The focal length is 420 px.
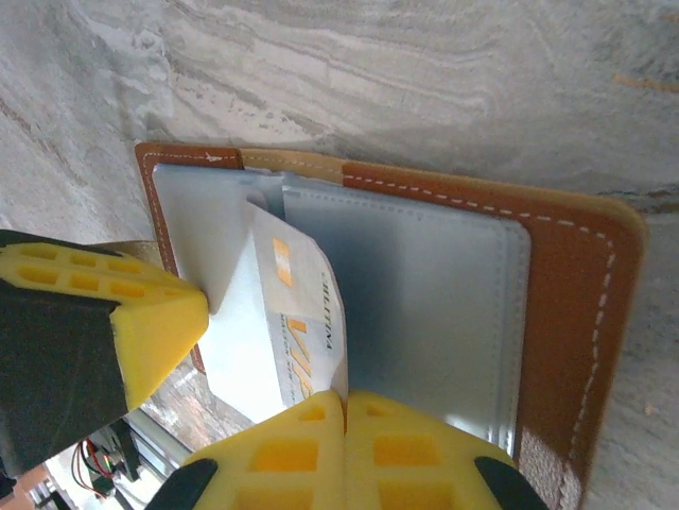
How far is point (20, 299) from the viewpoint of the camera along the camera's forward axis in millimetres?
102

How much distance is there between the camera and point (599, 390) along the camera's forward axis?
77 mm

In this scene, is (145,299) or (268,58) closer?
(268,58)

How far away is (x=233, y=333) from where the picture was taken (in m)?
0.149

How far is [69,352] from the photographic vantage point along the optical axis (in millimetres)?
112

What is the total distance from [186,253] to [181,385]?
0.104 m

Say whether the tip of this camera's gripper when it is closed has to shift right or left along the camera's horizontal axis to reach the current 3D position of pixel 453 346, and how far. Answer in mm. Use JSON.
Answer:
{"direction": "right", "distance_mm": 23}

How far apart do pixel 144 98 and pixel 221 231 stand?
5.8 cm

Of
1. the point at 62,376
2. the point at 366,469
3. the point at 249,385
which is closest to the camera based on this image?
the point at 366,469

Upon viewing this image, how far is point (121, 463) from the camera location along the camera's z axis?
35.5 cm

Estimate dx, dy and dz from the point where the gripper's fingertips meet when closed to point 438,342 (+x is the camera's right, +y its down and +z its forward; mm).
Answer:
(20, -17, -4)

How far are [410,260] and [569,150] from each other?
35mm

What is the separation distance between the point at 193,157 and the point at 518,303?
10.7 centimetres

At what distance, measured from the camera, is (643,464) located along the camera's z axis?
85 mm

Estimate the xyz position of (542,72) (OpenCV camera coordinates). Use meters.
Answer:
(0.034, -0.031, 0.070)

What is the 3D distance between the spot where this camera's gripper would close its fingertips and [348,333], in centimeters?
2.0

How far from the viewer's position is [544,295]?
0.075 metres

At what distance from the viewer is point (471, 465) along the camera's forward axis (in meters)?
0.060

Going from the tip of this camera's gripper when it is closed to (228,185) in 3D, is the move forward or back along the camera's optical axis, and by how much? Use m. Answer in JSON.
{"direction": "forward", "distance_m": 0.026}

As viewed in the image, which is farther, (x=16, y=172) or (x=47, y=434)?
(x=16, y=172)

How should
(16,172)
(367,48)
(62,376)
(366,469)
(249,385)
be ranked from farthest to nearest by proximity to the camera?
1. (16,172)
2. (249,385)
3. (62,376)
4. (367,48)
5. (366,469)

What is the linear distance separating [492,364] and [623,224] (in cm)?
3.6

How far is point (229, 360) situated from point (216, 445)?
0.309ft

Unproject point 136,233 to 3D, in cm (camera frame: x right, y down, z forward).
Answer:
(-9.3, -1.0, 18.7)

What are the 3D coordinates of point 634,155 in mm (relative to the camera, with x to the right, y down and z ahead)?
(47, -16, 66)

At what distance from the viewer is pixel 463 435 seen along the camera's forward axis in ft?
0.228

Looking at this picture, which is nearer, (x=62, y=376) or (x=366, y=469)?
(x=366, y=469)
